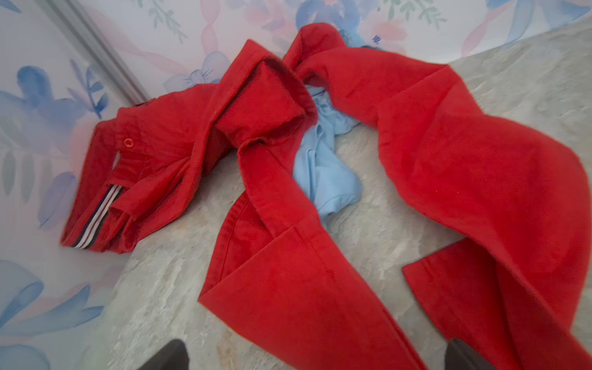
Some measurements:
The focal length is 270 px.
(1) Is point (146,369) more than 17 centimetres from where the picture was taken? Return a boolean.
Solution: False
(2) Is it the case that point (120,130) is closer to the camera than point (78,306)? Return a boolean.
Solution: False
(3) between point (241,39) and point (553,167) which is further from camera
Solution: Point (241,39)
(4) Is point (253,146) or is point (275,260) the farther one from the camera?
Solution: Point (253,146)
